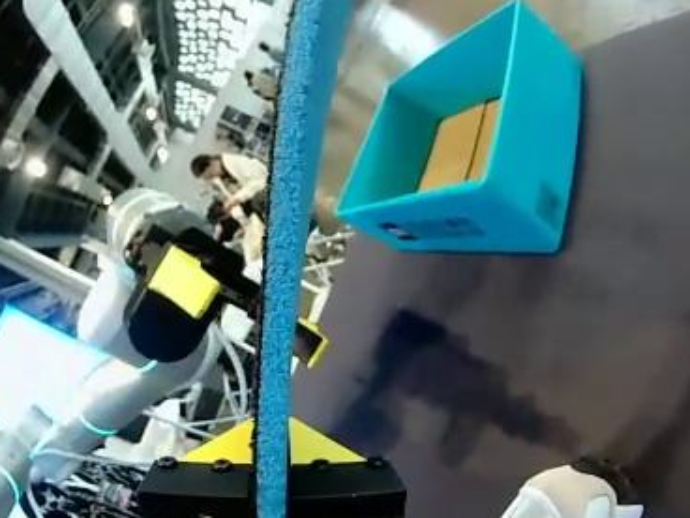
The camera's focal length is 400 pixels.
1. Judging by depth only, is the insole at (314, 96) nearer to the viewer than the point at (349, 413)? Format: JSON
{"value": true}
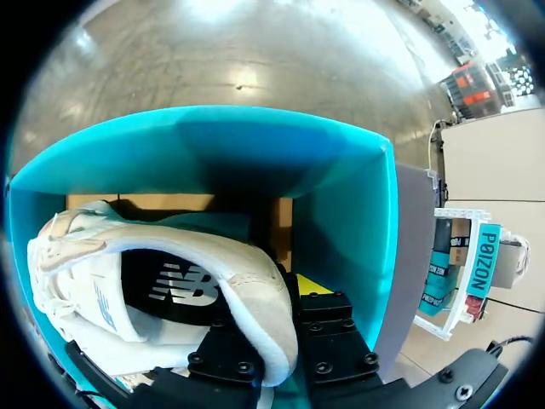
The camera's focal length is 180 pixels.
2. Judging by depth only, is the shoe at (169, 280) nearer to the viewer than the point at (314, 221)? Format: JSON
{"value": true}
